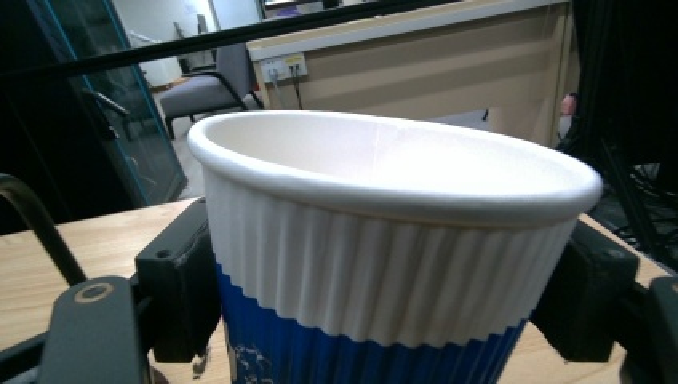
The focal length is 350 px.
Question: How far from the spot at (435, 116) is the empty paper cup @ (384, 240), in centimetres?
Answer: Somewhere around 150.1 centimetres.

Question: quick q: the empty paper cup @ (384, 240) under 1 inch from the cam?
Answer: no

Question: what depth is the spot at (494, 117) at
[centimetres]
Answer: It's roughly 196.4 centimetres from the lens.

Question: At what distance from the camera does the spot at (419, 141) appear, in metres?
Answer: The spot at (419, 141) sits about 0.123 metres away.

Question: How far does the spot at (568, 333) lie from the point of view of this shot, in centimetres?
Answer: 7.0 centimetres from the camera.

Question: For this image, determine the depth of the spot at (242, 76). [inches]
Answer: Somewhere near 126.2 inches.

